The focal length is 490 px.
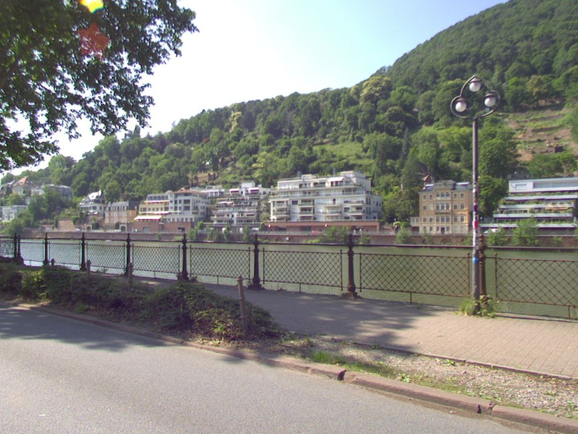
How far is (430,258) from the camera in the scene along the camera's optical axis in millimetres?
9676

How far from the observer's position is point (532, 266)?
343 inches

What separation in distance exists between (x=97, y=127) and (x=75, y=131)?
1.37 meters

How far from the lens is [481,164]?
864 cm

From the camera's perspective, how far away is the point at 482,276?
8.62 metres

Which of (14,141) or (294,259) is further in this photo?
(14,141)

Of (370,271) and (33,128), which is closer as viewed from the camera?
(370,271)

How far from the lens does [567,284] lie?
8.35 metres

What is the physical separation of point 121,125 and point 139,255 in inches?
423

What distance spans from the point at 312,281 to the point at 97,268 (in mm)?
8117

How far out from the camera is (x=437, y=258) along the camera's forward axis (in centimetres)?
952

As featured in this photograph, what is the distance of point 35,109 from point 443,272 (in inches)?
855

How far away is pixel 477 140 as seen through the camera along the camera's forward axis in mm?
8628

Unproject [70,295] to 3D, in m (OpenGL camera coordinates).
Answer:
(-4.33, -1.52, -9.28)

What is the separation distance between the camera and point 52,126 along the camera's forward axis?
24539mm

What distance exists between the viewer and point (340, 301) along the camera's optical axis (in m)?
10.00

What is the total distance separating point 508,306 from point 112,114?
19.0 m

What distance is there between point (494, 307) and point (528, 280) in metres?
0.71

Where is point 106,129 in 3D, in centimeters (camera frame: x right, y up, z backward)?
(-877, 407, -2271)

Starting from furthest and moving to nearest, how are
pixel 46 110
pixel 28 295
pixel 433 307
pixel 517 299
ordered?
pixel 46 110, pixel 28 295, pixel 433 307, pixel 517 299

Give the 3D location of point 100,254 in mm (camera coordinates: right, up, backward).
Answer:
(-6131, -1182, -15366)

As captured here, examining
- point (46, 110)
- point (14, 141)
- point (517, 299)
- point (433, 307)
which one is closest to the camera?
point (517, 299)

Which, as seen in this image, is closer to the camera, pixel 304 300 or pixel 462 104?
pixel 462 104
